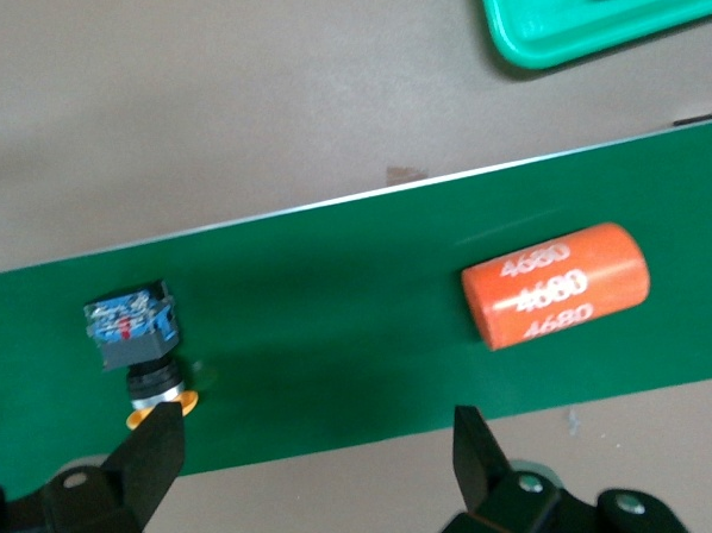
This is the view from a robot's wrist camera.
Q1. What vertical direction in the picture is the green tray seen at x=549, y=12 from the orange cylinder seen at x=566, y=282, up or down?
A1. Up.

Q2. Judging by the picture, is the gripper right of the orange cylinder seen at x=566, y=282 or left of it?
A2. Left.

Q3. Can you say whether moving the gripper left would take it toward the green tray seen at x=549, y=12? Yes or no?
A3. No.

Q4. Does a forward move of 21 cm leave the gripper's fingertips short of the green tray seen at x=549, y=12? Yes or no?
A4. No.

